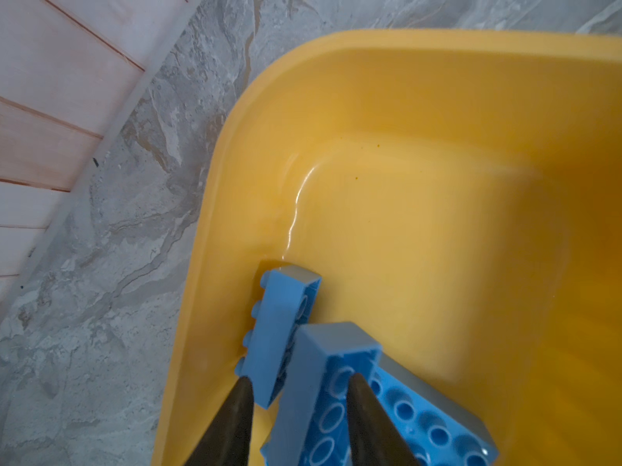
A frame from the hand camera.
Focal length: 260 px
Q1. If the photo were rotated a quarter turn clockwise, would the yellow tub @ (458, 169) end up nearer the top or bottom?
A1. bottom

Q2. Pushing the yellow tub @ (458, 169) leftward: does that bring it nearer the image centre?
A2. yes

